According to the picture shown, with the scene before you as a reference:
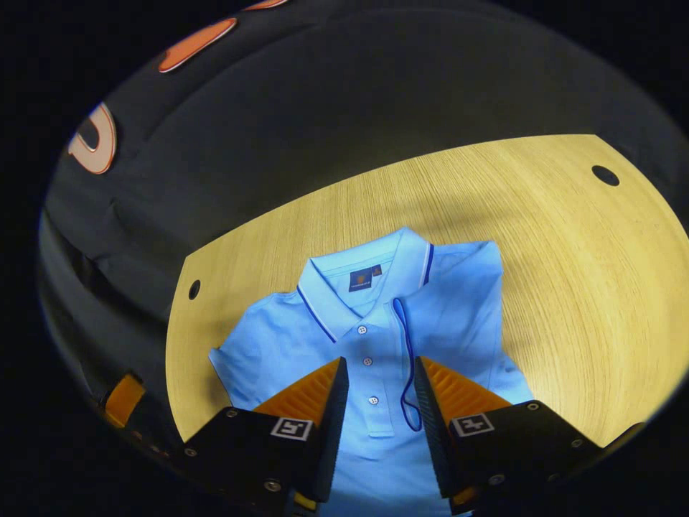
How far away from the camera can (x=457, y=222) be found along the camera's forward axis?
235 millimetres

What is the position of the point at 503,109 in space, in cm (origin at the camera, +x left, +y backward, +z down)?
(-21.1, -19.8, -24.5)

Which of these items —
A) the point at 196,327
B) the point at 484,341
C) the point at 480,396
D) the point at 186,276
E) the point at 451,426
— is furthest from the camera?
the point at 186,276

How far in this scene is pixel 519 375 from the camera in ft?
0.40

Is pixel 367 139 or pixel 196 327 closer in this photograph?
pixel 367 139

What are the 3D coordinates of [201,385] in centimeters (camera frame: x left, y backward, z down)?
(27.2, -29.6, 25.4)

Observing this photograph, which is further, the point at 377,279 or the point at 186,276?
the point at 186,276

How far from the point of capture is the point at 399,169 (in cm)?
32.2

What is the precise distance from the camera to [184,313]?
1.374 feet

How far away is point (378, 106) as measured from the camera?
0.23 metres

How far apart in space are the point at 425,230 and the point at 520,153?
0.721 feet

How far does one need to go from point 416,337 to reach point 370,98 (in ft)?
1.01

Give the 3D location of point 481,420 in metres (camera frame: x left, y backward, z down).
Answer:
(-0.047, -0.053, 0.068)

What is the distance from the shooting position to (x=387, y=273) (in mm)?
235

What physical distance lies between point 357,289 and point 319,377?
143 mm

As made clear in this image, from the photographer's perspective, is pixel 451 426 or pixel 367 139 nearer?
pixel 451 426

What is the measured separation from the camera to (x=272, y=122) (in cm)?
24.1

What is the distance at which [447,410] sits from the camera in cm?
7.1

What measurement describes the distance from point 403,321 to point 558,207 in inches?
9.25

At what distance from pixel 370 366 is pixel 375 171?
31.4 centimetres

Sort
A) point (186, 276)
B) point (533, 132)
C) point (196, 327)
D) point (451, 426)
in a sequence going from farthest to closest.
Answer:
point (186, 276) > point (196, 327) > point (533, 132) > point (451, 426)

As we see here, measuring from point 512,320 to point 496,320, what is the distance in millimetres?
18

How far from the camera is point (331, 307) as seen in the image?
24.4cm
